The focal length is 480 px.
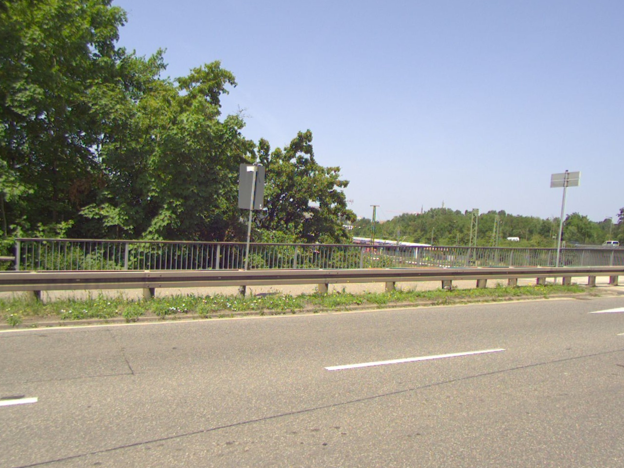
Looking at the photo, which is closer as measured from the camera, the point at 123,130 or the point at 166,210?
the point at 123,130

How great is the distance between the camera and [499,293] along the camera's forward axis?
13229 mm

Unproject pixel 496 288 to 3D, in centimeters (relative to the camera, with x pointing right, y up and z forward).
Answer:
(492, -142, 1352)

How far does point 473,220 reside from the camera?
111 ft

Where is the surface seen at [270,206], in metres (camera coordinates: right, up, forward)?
(-1.61, 1.01, 18.21)

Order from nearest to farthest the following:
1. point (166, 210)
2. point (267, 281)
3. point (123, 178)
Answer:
point (267, 281), point (166, 210), point (123, 178)

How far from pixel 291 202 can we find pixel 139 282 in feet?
32.2

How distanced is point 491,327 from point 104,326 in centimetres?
645

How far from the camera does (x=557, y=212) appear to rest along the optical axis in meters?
15.6

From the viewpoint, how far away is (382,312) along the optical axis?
9.84 metres

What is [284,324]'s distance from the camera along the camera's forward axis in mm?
7984

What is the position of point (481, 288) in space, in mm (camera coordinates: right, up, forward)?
(4479, -1419, 13327)

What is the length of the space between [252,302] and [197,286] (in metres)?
2.35

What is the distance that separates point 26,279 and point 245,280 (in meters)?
4.02

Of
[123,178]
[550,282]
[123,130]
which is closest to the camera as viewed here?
[123,130]

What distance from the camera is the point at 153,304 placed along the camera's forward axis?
8321 mm

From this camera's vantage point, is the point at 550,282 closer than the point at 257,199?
No

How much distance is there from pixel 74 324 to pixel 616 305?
12186 millimetres

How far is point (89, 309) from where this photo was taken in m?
7.80

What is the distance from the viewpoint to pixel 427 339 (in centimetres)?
740

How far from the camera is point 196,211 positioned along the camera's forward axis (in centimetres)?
1415

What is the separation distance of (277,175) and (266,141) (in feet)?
4.09

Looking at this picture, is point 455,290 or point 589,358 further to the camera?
point 455,290
